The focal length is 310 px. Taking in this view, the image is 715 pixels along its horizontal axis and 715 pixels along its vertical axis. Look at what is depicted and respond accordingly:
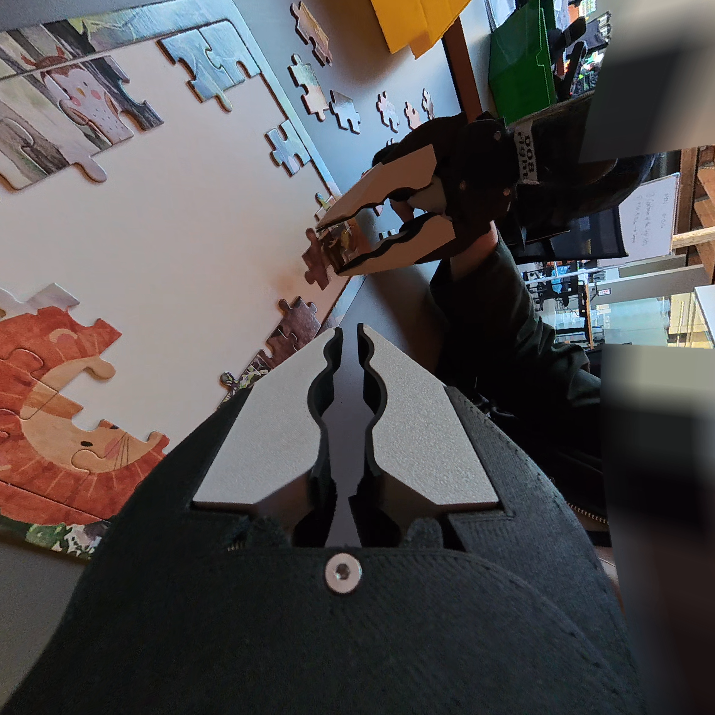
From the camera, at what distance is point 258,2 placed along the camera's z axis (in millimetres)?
225

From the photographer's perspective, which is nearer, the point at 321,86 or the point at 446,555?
the point at 446,555

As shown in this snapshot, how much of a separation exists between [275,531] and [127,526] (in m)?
0.029

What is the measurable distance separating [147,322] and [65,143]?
0.083m

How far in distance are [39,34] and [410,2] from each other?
376mm

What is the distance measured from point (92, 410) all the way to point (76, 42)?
6.63 inches

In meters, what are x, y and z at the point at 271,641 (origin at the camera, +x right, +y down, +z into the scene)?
(-0.012, 0.039, 0.043)

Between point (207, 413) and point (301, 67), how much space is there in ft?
0.937

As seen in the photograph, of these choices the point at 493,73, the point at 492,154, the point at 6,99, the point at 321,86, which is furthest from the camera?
the point at 493,73

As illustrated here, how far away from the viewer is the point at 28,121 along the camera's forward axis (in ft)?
0.413

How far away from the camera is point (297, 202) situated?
24.3cm

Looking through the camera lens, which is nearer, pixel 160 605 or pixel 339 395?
pixel 160 605

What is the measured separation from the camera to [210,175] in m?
0.187

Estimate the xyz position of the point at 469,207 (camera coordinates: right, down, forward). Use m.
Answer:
(0.088, -0.119, 0.247)

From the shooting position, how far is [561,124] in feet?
0.589

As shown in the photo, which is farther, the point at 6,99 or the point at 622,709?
the point at 6,99

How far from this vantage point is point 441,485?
68 mm

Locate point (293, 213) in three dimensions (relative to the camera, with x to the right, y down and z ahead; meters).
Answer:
(-0.050, -0.111, 0.239)

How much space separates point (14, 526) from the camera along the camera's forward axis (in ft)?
0.381

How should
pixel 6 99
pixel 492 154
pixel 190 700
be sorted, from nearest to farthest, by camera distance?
pixel 190 700 < pixel 6 99 < pixel 492 154

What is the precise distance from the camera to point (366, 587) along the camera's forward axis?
0.161 feet

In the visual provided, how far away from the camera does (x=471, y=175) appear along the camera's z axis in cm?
23.8

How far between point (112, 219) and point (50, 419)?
0.095 metres
